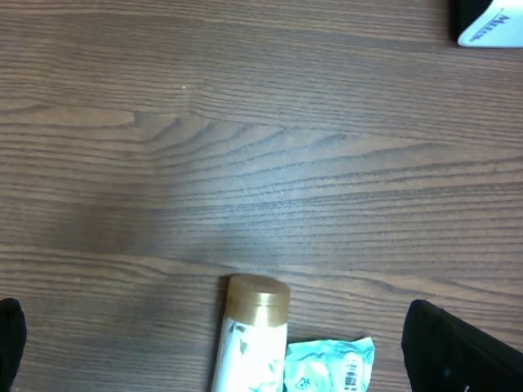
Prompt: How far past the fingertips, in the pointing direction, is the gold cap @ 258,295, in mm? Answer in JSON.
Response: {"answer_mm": 131}

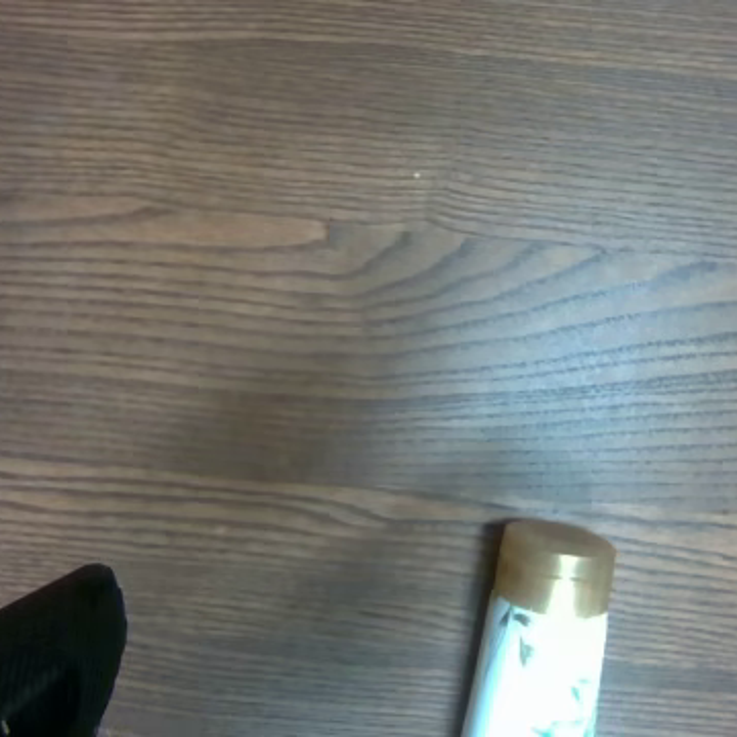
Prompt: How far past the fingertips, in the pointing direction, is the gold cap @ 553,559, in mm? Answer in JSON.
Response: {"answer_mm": 130}

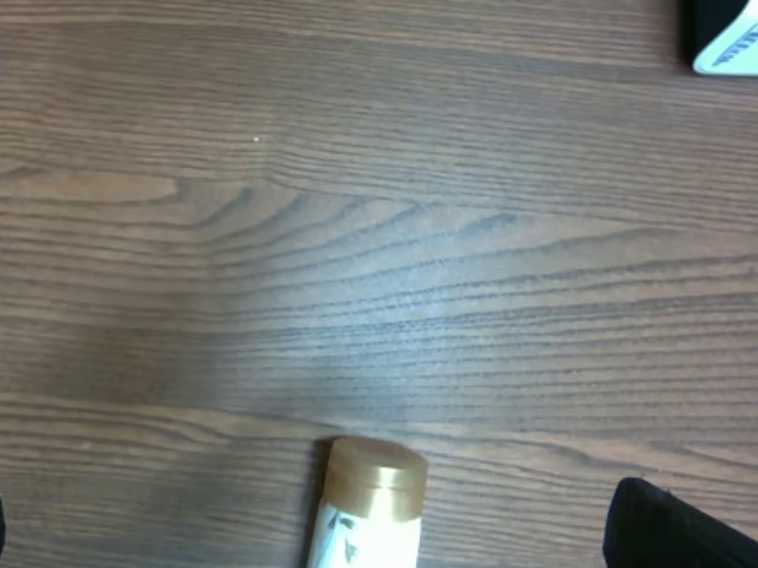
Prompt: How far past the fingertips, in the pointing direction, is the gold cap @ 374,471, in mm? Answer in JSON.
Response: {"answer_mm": 130}

